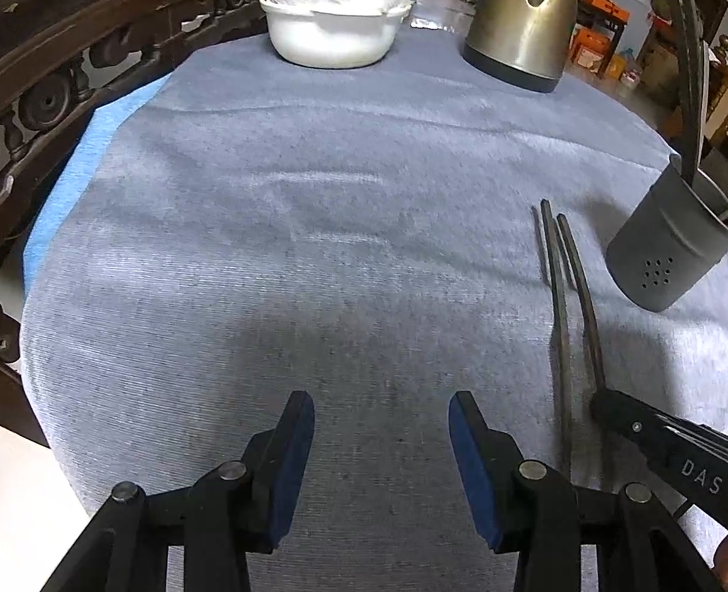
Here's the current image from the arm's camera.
Q: Camera-to-round table @ (319,230) range? If something is missing from the image, reply "unknown".
A: 0.226 meters.
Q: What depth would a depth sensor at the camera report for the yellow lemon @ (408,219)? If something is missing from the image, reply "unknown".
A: unknown
Q: How far away from the viewer does the brass-coloured kettle sit? If something is missing from the image, reply "unknown".
A: 0.357 meters.
Q: What's the as-the-crow-flies distance from pixel (615,227) to pixel (234,259)?
A: 0.314 meters.
